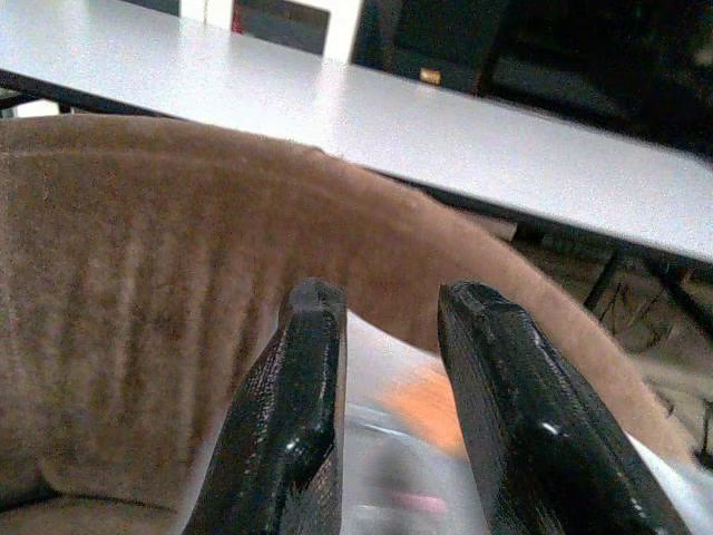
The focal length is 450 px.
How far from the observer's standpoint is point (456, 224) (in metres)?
0.41

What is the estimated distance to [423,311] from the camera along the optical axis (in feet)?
1.30

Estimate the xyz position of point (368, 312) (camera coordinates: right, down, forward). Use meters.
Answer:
(0.010, 0.042, 0.398)

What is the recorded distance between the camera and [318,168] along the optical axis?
419 mm

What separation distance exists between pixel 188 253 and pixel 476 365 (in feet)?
1.19

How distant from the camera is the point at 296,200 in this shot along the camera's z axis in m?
0.41

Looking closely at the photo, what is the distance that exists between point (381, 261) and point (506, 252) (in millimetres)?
116

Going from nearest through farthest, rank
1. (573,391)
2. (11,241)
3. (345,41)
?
(573,391) < (11,241) < (345,41)

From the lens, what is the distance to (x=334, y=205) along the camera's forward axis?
41.7cm

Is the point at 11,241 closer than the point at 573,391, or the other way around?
the point at 573,391

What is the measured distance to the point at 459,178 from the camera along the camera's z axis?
0.58m

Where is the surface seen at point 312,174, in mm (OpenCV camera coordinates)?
(-42, -85, 420)

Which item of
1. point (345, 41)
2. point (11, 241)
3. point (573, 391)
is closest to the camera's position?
point (573, 391)

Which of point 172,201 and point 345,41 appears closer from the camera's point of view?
point 172,201

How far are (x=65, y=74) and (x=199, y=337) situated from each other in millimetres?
388

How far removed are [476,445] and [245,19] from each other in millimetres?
1142

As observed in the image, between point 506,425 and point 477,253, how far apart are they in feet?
1.17

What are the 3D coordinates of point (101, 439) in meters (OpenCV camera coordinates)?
(-0.232, 0.158, 0.406)

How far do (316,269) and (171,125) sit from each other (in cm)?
20.3

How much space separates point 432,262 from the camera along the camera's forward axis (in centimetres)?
41.0

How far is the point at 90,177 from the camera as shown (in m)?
0.39

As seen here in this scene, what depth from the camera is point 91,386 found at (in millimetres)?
394
